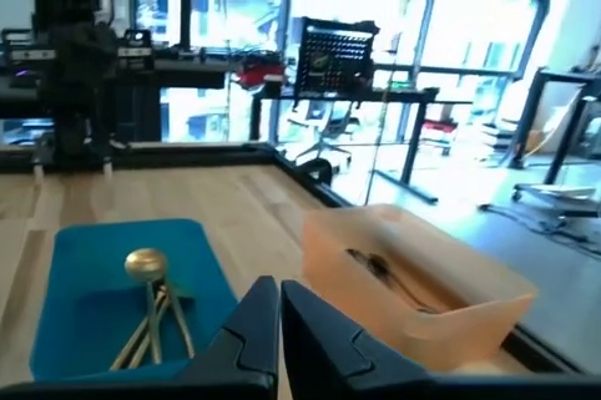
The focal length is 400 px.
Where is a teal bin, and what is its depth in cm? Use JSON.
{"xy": [94, 309], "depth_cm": 35.3}
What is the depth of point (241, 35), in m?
3.519
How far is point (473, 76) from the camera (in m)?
4.776
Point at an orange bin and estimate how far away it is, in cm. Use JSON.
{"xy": [448, 282], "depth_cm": 40.2}
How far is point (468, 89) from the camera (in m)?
4.846
